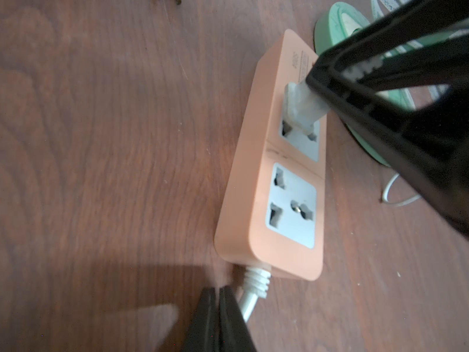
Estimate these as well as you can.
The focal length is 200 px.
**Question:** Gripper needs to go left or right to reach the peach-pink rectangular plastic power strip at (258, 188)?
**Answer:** Right.

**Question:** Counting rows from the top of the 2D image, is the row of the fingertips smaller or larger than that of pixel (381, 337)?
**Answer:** Smaller.

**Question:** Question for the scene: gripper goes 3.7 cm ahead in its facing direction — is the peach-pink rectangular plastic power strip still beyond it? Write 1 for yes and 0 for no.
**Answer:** 0

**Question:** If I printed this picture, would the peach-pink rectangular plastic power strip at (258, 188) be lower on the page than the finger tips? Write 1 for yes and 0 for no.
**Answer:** 0.

